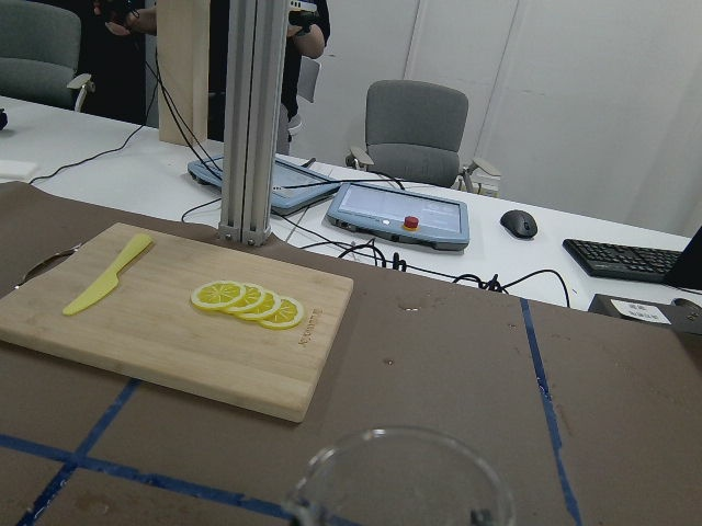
How far does the camera sit from point 163,89 (metres)? Leave out the unit. 1.26
Where along the depth axis is point 354,71, counting from the camera (metres)? Leave out the unit. 2.42
I'm wondering how far point 310,163 is from point 443,67. (Unit: metres) Leave out the unit. 1.34
Taking 0.22 m as the threshold, is point 178,403 beyond it from the camera? Yes
Camera distance of point 32,289 (metres)? Leave out the unit. 0.53
